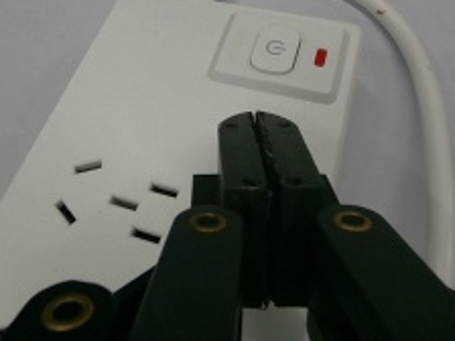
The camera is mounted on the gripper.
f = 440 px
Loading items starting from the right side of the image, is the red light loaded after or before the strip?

before

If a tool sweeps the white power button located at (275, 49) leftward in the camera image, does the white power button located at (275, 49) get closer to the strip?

yes

